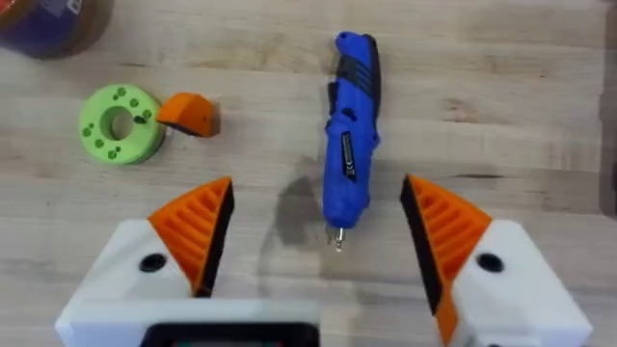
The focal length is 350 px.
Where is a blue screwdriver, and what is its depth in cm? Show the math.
Location: (354, 91)
Opposite edges: (348, 229), (357, 33)
Span in the image = √((357 - 348)² + (229 - 33)²) = 196 px
Physical span ≈ 20.1 cm
Depth = focal length × physical span / span in the image = 350 × 20.1 / 196 = 35.9 cm
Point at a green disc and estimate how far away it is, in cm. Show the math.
Location: (119, 97)
Opposite edges: (121, 84), (121, 164)
Span in the image = 164 - 84 = 80 px
Physical span ≈ 8.8 cm
Depth = focal length × physical span / span in the image = 350 × 8.8 / 80 = 38.5 cm
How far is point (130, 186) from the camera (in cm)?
39.6
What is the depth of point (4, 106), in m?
0.41
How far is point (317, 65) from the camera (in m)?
0.40
